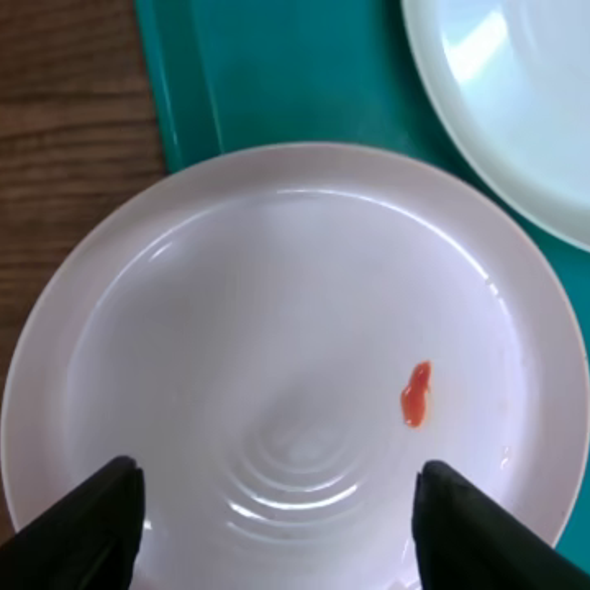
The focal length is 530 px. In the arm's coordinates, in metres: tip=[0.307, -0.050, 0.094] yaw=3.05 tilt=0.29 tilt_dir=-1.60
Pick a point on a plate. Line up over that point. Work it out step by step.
Plate: pixel (312, 267)
Spot straight below the gripper: (280, 351)
Error right in the picture ≈ 0.009 m
Error up in the picture ≈ 0.029 m
Picture right, in the arm's axes = (cos(yaw), sin(yaw)) = (cos(3.05), sin(3.05)) = (-0.996, 0.091)
Picture up, in the arm's axes = (-sin(yaw), cos(yaw)) = (-0.091, -0.996)
Move = error right × picture right + error up × picture up = 0.009 × (-0.996, 0.091) + 0.029 × (-0.091, -0.996) = (-0.012, -0.028) m
Goal = tip + move = (0.307, -0.050) + (-0.012, -0.028) = (0.295, -0.078) m
Distance to move = √((-0.012)² + (-0.028)²) = 0.030 m
Lined up to begin with (within 0.02 m)? 0.030 ≥ 0.02, so no
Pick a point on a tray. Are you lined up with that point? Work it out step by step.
Tray: pixel (289, 71)
Spot straight below the gripper: (280, 351)
Error right in the picture ≈ 0.001 m
Error up in the picture ≈ 0.095 m
Picture right, in the arm's axes = (cos(yaw), sin(yaw)) = (cos(3.05), sin(3.05)) = (-0.996, 0.091)
Picture up, in the arm's axes = (-sin(yaw), cos(yaw)) = (-0.091, -0.996)
Move = error right × picture right + error up × picture up = 0.001 × (-0.996, 0.091) + 0.095 × (-0.091, -0.996) = (-0.010, -0.095) m
Goal = tip + move = (0.307, -0.050) + (-0.010, -0.095) = (0.297, -0.145) m
Distance to move = √((-0.010)² + (-0.095)²) = 0.096 m
Lined up (within 0.02 m)? 0.096 ≥ 0.02, so no
